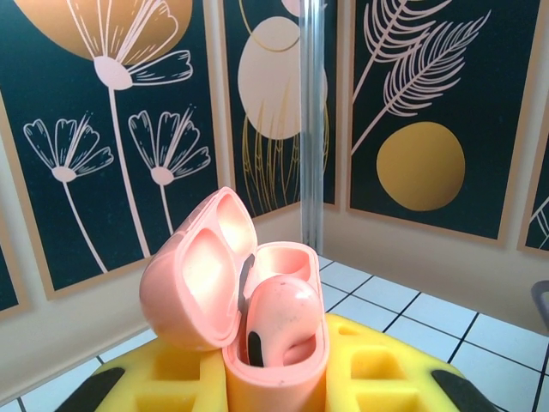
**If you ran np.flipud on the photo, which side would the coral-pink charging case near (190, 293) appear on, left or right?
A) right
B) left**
B)

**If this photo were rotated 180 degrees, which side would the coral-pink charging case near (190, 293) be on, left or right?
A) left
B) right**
B)

